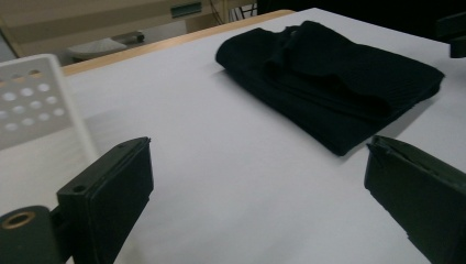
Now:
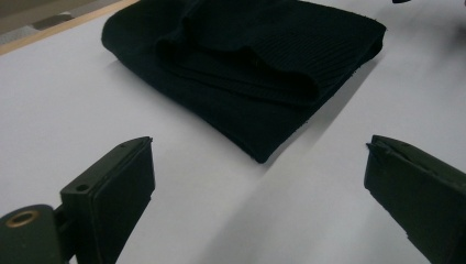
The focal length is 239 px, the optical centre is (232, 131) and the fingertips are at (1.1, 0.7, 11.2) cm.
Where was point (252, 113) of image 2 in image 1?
[335, 120]
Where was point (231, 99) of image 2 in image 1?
[318, 109]
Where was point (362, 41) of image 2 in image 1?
[424, 82]
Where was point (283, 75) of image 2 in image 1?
[359, 98]
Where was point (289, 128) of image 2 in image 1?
[364, 134]
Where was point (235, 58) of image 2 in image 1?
[320, 82]
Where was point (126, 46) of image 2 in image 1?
[237, 62]
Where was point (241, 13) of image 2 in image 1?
[324, 50]
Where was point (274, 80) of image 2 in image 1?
[352, 101]
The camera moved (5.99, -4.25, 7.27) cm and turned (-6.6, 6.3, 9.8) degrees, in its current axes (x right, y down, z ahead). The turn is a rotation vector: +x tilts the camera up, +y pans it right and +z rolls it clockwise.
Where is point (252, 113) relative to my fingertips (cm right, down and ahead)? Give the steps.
Same point in image 1: (335, 120)
Lens distortion: small
Without the rotation = (335, 120) rotated by (6.6, -6.3, -9.8) degrees = (301, 78)
Shift in x = 301 - 252 = 49 px
Pixels from centre = 301 - 232 = 69 px
Depth = (focal length × move right - pixels from centre × move ahead) / shift = (239 × 5.99 - 69 × 7.27) / 49 = (1431.61 - 501.63) / 49 = 929.98 / 49 = 19.0 cm
Right of the camera = (x - centre x) × depth / focal length = (252 - 232) × 19.0 / 239 = 1.6 cm
Down from the camera = (y - centre y) × depth / focal length = (113 - 131) × 19.0 / 239 = -1.4 cm
From the fingertips = (right, down, depth) - fingertips = (1.6, -1.4, 19.0) - (1.1, 0.7, 11.2) = (0.5, -2.1, 7.8) cm
Between the fingers? no
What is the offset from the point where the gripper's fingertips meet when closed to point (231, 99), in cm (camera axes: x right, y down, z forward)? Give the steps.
Same point in image 1: (318, 109)
Lens distortion: small
Without the rotation = (318, 109) rotated by (6.6, -6.3, -9.8) degrees = (284, 70)
Shift in x = 284 - 231 = 53 px
Pixels from centre = 284 - 232 = 52 px
Depth = (focal length × move right - pixels from centre × move ahead) / shift = (239 × 5.99 - 52 × 7.27) / 53 = (1431.61 - 378.04) / 53 = 1053.57 / 53 = 19.9 cm
Right of the camera = (x - centre x) × depth / focal length = (231 - 232) × 19.9 / 239 = -0.1 cm
Down from the camera = (y - centre y) × depth / focal length = (99 - 131) × 19.9 / 239 = -2.7 cm
From the fingertips = (right, down, depth) - fingertips = (-0.1, -2.7, 19.9) - (1.1, 0.7, 11.2) = (-1.2, -3.4, 8.7) cm
Between the fingers? no
